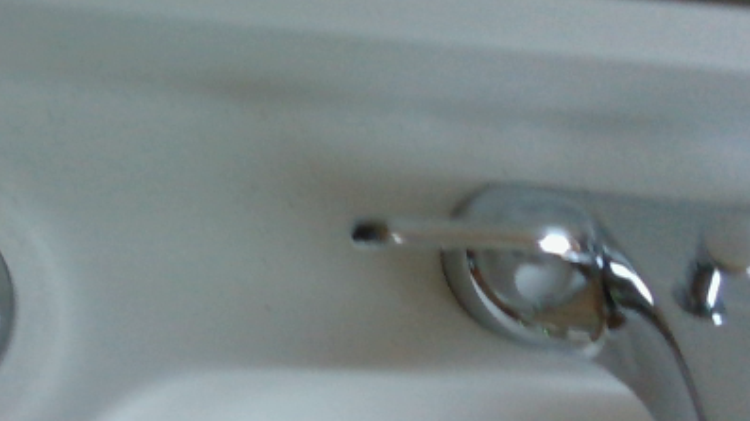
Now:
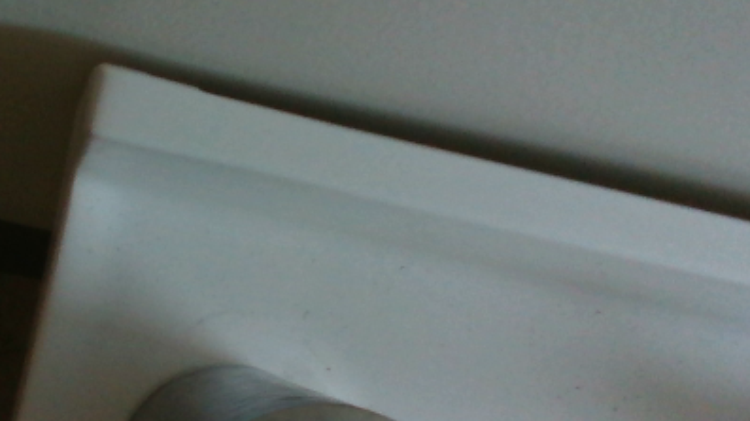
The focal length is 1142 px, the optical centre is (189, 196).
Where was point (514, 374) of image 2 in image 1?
[191, 184]
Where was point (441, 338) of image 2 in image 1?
[118, 160]
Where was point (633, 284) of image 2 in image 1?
[259, 71]
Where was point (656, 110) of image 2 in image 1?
out of view
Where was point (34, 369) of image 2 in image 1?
out of view
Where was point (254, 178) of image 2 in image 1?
out of view
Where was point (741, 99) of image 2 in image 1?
out of view
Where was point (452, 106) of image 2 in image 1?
out of view
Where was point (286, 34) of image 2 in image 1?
out of view
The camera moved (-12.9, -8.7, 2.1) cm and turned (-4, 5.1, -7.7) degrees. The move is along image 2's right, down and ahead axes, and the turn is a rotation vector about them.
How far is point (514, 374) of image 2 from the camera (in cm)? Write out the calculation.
Match in image 1: (191, 184)
Lens distortion: small
With the camera's turn undone = (191, 184) rotated by (4, -5.1, 7.7) degrees = (96, 98)
Shift in x = 96 - 514 = -418 px
Pixels from centre = 96 - 189 = -93 px
Depth = (focal length * move right - pixels from centre * move ahead) / shift = (1142 * (-12.9) - (-93) * 2.1) / (-418) = (-14731.8 - (-195.3)) / (-418) = -14536.5 / (-418) = 34.8 cm
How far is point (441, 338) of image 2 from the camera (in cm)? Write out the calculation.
Match in image 1: (118, 160)
Lens distortion: small
With the camera's turn undone = (118, 160) rotated by (4, -5.1, 7.7) degrees = (26, 63)
Shift in x = 26 - 441 = -415 px
Pixels from centre = 26 - 189 = -163 px
Depth = (focal length * move right - pixels from centre * move ahead) / shift = (1142 * (-12.9) - (-163) * 2.1) / (-415) = (-14731.8 - (-342.3)) / (-415) = -14389.5 / (-415) = 34.7 cm
